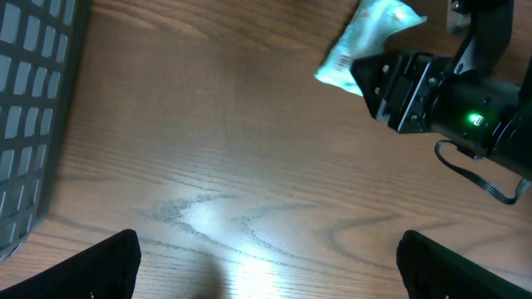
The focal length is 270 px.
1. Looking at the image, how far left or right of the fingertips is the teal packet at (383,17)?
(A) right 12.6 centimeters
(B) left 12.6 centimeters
(A) right 12.6 centimeters
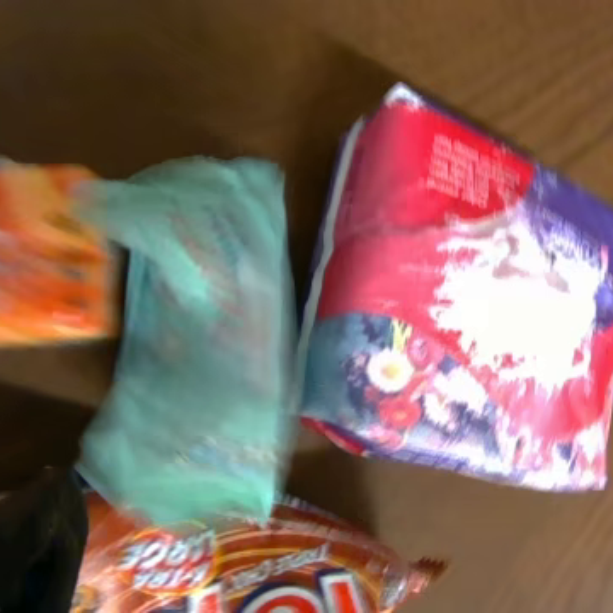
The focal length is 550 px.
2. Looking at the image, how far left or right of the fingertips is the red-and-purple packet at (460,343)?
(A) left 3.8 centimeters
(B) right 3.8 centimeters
(B) right 3.8 centimeters
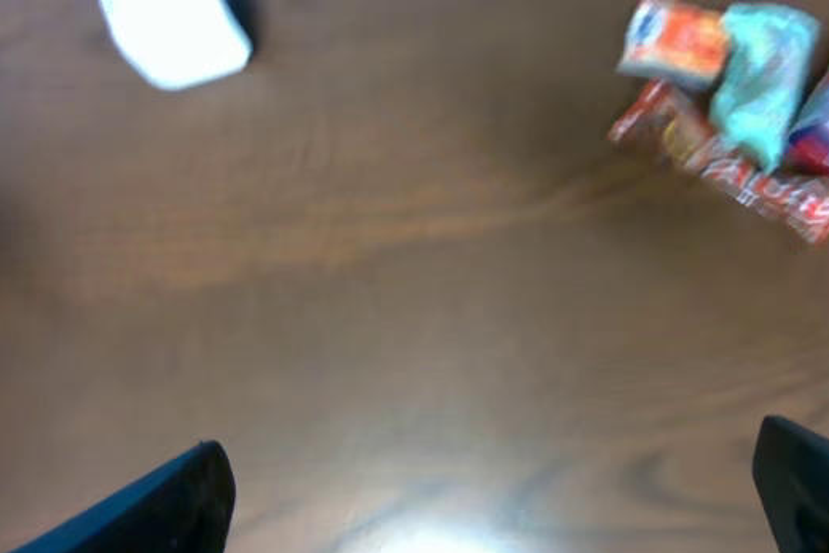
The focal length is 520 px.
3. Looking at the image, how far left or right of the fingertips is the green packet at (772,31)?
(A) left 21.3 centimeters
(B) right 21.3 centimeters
(B) right 21.3 centimeters
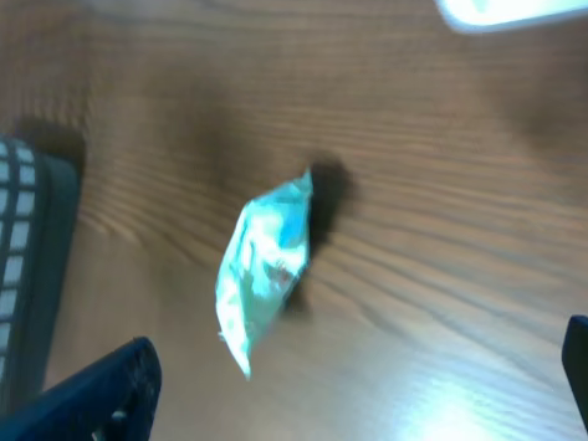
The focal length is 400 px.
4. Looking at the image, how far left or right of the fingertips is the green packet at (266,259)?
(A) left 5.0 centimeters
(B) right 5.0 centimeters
(A) left 5.0 centimeters
